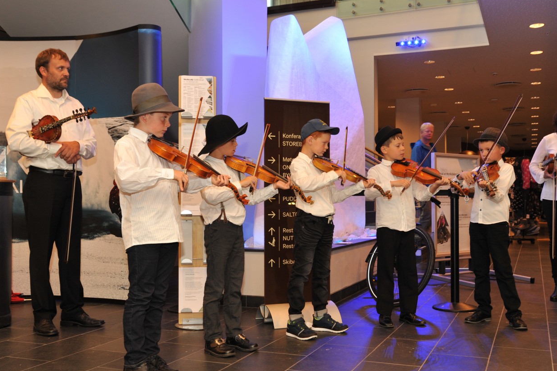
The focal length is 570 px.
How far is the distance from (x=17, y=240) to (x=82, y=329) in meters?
1.76

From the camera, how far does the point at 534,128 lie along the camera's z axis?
22160mm

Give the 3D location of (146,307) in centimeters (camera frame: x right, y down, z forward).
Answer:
(-68, 63, 294)

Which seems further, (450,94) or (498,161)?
(450,94)

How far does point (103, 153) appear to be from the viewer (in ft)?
17.4

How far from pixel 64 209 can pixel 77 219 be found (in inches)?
5.2

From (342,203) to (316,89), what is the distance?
1.33 meters

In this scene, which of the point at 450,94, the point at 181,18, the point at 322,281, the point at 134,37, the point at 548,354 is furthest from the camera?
the point at 450,94

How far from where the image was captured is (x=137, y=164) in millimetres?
2970

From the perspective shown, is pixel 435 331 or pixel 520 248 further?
pixel 520 248

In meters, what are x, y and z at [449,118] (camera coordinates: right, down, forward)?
(5.40, -2.12, 18.09)

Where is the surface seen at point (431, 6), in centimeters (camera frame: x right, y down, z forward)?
(244, -285, 919)

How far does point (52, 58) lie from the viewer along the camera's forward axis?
4097mm

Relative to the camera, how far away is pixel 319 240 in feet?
13.3

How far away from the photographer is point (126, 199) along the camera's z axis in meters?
3.00

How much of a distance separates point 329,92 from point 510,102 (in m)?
10.5

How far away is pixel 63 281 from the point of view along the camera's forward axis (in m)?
4.17

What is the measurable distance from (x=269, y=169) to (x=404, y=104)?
1139cm

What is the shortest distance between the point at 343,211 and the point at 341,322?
2383 millimetres

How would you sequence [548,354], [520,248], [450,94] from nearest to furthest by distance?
1. [548,354]
2. [520,248]
3. [450,94]

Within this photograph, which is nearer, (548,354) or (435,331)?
(548,354)

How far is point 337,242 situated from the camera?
5.73 m

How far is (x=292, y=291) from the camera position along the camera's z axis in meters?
4.02
